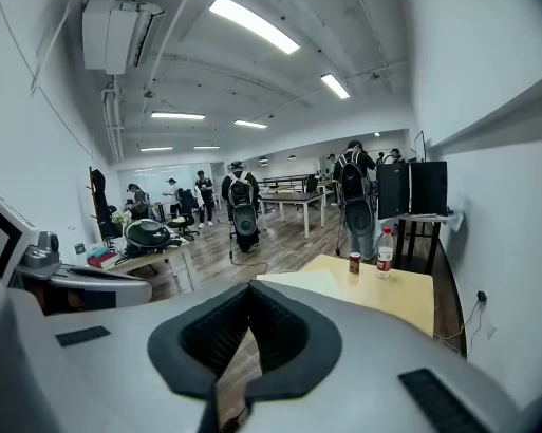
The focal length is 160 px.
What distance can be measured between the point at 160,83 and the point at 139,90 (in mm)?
552

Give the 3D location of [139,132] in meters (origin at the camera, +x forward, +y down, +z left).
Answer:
(4.234, -3.055, 4.802)

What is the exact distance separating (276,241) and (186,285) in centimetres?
174.4

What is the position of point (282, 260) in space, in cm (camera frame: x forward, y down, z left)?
(234.1, 64.7, -17.6)

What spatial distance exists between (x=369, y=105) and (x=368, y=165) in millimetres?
3329

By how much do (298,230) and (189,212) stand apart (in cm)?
254.1

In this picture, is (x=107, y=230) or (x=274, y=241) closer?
(x=107, y=230)

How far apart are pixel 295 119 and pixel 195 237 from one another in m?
4.940

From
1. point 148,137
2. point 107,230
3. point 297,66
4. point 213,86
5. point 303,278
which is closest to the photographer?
point 303,278

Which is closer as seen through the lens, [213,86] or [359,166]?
[359,166]

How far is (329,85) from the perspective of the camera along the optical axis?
2386 mm

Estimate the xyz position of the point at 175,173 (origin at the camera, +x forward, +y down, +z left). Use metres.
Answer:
(5.062, -1.534, 3.463)

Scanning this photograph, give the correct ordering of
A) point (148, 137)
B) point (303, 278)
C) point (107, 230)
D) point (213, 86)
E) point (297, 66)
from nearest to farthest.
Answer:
point (303, 278)
point (107, 230)
point (297, 66)
point (213, 86)
point (148, 137)

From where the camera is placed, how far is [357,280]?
68.8 centimetres

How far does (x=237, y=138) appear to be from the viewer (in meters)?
6.316

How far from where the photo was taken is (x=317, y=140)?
4797 mm

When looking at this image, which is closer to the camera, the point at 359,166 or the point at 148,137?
the point at 359,166

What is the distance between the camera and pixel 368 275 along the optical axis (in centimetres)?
70.5

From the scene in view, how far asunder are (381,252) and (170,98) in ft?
16.353

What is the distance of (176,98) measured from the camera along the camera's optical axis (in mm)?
3079

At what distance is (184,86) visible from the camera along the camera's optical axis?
2.647 metres

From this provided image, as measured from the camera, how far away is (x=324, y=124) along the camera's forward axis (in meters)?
4.462

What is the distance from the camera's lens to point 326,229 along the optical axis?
328.4 cm
